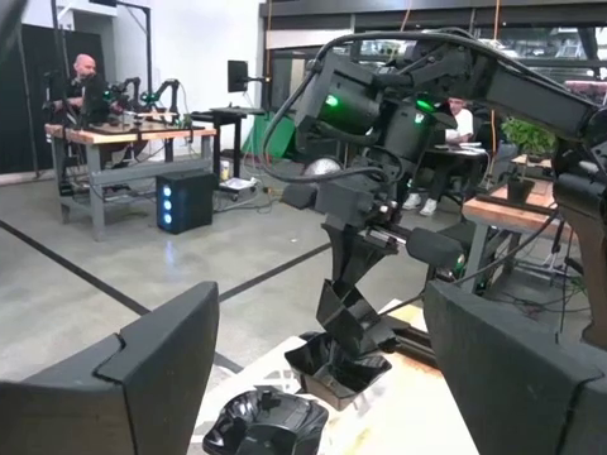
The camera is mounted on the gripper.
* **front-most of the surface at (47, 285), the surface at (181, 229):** the surface at (47, 285)
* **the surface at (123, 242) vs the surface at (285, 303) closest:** the surface at (285, 303)
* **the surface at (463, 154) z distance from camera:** 3.70 m
